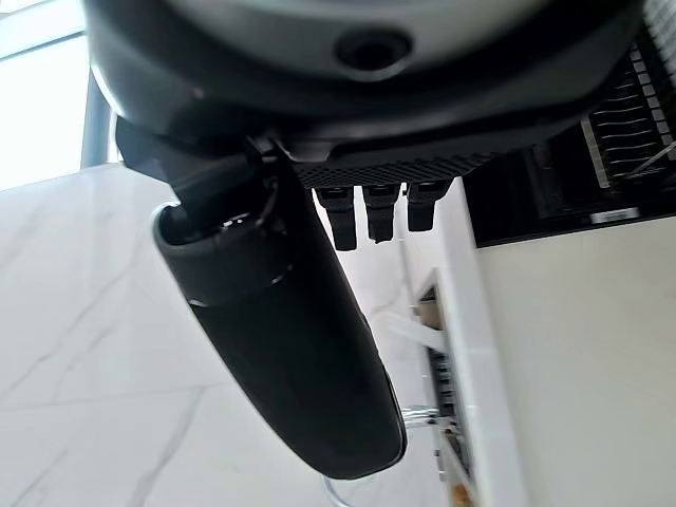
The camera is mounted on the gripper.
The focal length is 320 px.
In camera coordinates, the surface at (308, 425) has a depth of 3.2 in.
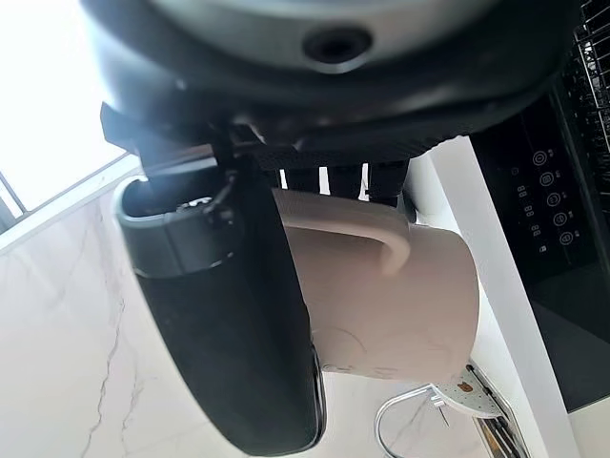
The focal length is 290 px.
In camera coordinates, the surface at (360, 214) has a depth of 3.8 in.
